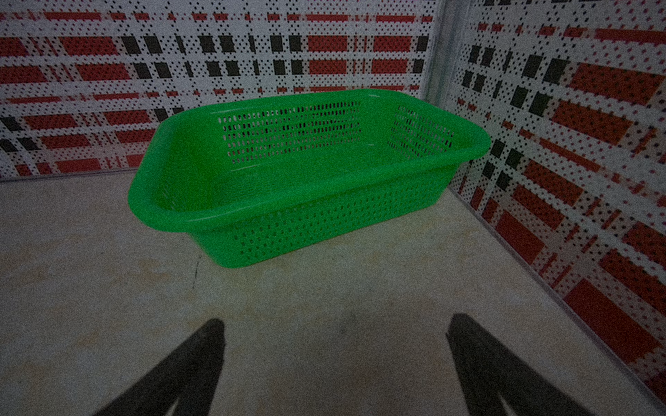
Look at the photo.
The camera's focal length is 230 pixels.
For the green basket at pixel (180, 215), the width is 345 millimetres.
